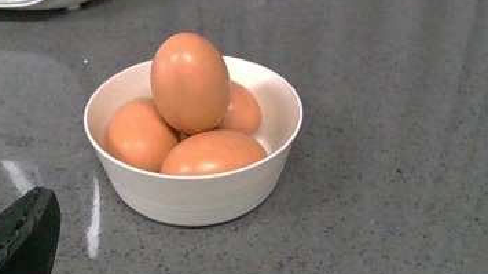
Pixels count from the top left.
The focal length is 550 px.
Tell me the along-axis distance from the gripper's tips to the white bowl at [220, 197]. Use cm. 13.0
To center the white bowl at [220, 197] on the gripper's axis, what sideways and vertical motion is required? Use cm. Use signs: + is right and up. -1.1, -11.6
